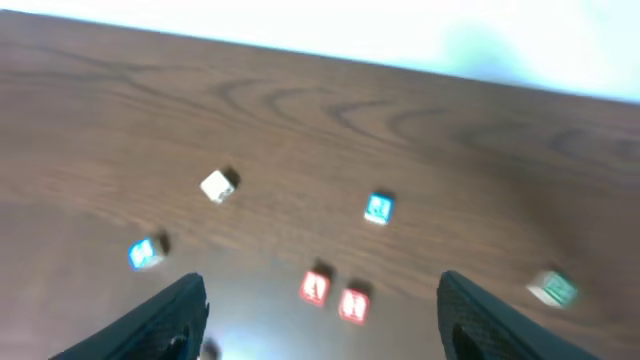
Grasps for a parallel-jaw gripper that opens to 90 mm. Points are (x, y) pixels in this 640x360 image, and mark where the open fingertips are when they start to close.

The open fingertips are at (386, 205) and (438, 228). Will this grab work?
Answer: No

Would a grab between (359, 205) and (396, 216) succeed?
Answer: Yes

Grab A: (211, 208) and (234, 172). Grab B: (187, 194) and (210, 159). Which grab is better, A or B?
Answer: A

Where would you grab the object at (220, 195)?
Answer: [[207, 201], [234, 177]]

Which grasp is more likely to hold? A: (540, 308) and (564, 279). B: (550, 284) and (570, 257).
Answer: A

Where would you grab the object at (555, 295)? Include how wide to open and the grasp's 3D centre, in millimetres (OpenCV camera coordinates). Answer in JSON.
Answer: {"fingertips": [[532, 310], [559, 267]], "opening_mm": 68, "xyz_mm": [296, 142, 415]}

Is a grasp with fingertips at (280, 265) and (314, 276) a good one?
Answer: No

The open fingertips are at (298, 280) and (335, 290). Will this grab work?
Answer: Yes

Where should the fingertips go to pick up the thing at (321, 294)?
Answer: [[299, 280], [335, 293]]

